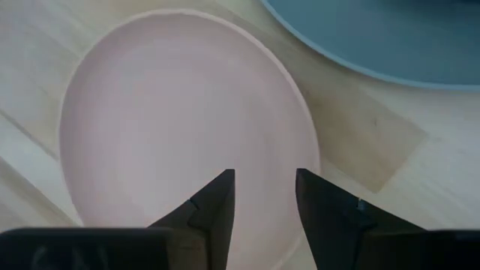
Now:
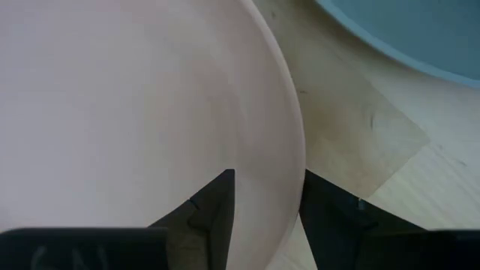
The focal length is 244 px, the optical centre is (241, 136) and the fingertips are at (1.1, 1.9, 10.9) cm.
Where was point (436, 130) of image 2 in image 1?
[432, 126]
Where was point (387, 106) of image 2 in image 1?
[386, 111]
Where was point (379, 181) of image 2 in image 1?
[391, 171]
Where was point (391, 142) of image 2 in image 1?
[396, 139]
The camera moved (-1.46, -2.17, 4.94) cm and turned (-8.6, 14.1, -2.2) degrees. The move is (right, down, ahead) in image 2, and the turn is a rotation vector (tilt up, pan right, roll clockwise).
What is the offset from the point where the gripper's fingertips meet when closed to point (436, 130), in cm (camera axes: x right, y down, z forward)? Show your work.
Match in image 1: (432, 126)
Lens distortion: small
Corrected for the turn = (432, 126) rotated by (8.6, -14.1, 2.2) degrees = (352, 98)
Disparity in x = 352 - 436 = -84 px
Pixels from centre = 352 - 241 = 111 px
Depth = (focal length * move right - pixels from centre * move ahead) / disparity = (244 * (-1.46) - 111 * 4.94) / (-84) = (-356.24 - 548.34) / (-84) = -904.58 / (-84) = 10.8 cm
Right of the camera ~ 8.8 cm
Down from the camera ~ -0.3 cm
From the fingertips = (right, down, depth) - fingertips = (8.8, -0.3, 10.8) - (1.1, 1.9, 10.9) = (7.7, -2.2, -0.1) cm
Is that point where the fingertips would close? no
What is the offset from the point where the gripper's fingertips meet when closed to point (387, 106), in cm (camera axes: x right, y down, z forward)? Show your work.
Match in image 1: (386, 111)
Lens distortion: small
Corrected for the turn = (386, 111) rotated by (8.6, -14.1, 2.2) degrees = (318, 82)
Disparity in x = 318 - 387 = -69 px
Pixels from centre = 318 - 241 = 77 px
Depth = (focal length * move right - pixels from centre * move ahead) / disparity = (244 * (-1.46) - 77 * 4.94) / (-69) = (-356.24 - 380.38) / (-69) = -736.62 / (-69) = 10.7 cm
Right of the camera = (x - centre x) * depth / focal length = (387 - 241) * 10.7 / 244 = 6.4 cm
Down from the camera = (y - centre y) * depth / focal length = (106 - 136) * 10.7 / 244 = -1.3 cm
From the fingertips = (right, down, depth) - fingertips = (6.4, -1.3, 10.7) - (1.1, 1.9, 10.9) = (5.3, -3.2, -0.2) cm
Is that point where the fingertips would close? no
